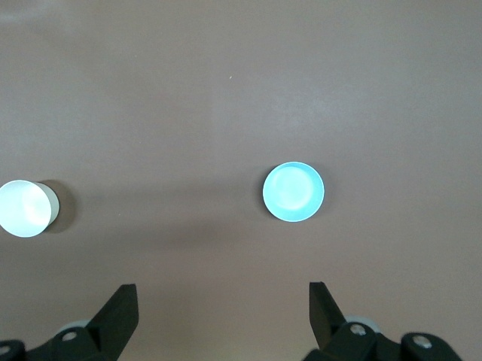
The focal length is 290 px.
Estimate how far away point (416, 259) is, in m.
0.623
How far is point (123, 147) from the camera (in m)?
0.612
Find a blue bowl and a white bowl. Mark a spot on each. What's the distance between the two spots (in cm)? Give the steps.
Blue bowl: pixel (293, 191), depth ≈ 60.9 cm
White bowl: pixel (27, 208), depth ≈ 60.2 cm
Difference across the image ≈ 55.5 cm
Depth difference = 60.9 - 60.2 = 0.7 cm
Straight-line distance = √(difference across the image² + depth difference²) = √(55.5² + 0.7²) = 55.5 cm
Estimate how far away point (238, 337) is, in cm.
66.1
